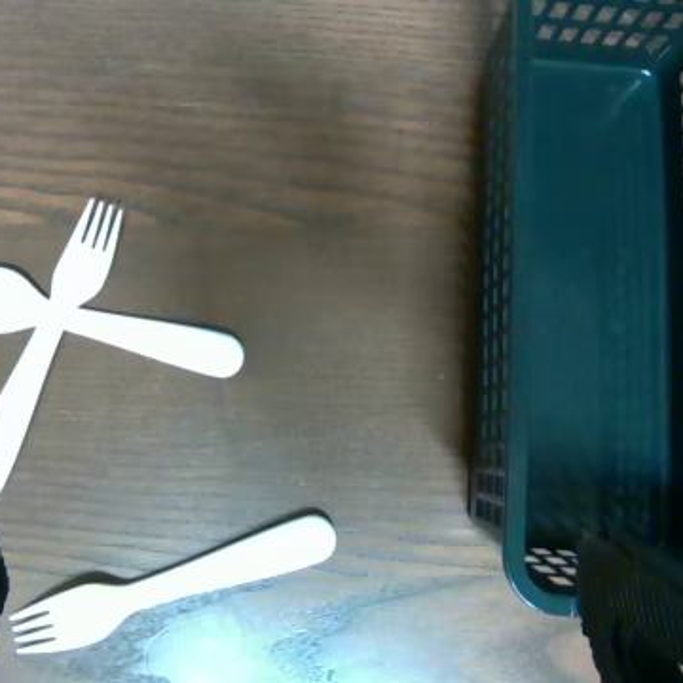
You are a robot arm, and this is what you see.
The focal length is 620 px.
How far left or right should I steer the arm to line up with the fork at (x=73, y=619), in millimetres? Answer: Left by 99 millimetres
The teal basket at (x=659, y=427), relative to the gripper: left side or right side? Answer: Right
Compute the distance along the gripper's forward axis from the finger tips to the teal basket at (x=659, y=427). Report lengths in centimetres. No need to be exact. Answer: 19 centimetres
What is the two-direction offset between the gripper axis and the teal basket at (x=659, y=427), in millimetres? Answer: Right by 196 millimetres; down by 106 millimetres
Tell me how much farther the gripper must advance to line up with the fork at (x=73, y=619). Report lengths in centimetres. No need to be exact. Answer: 13 centimetres
